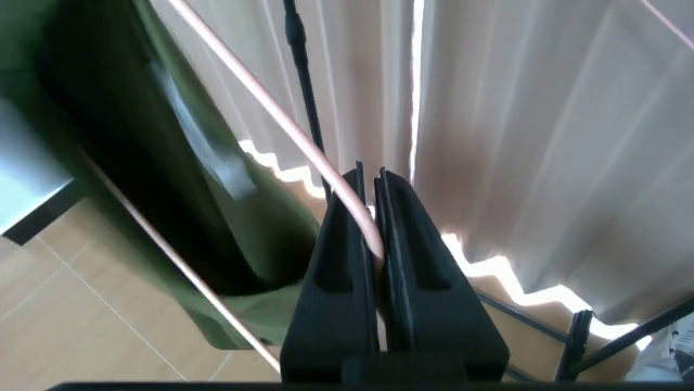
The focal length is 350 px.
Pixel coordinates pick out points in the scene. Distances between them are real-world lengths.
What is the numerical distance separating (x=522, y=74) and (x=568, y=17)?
113 millimetres

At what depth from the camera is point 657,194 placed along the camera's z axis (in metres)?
0.647

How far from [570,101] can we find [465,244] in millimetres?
586

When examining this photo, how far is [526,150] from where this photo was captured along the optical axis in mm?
700

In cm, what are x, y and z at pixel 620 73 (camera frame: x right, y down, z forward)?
(41.7, -18.7, 52.3)

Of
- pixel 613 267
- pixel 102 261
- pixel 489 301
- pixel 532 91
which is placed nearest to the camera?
pixel 532 91

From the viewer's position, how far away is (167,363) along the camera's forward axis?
3.622 feet

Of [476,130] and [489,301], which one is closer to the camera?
[476,130]

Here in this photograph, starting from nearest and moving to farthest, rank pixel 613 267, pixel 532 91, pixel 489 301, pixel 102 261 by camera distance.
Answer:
pixel 532 91
pixel 613 267
pixel 489 301
pixel 102 261

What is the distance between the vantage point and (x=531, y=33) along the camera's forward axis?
21.31 inches

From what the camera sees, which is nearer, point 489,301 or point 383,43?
point 383,43

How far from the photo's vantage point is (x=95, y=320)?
1227mm

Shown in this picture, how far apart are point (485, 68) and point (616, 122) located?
234 millimetres

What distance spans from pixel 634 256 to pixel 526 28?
1.964 feet

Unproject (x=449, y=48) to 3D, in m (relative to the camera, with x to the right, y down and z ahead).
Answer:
(0.183, -0.259, 0.610)

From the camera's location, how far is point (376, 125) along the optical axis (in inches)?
33.71

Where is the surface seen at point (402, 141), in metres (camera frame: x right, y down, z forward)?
(0.145, -0.138, 0.877)

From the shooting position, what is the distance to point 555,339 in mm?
977

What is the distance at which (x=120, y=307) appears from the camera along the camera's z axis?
1.241 meters

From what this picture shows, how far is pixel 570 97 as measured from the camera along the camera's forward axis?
0.577 m

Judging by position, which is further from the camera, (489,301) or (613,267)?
(489,301)

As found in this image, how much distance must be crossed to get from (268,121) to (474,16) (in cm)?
77.4

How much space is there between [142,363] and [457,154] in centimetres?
114.6
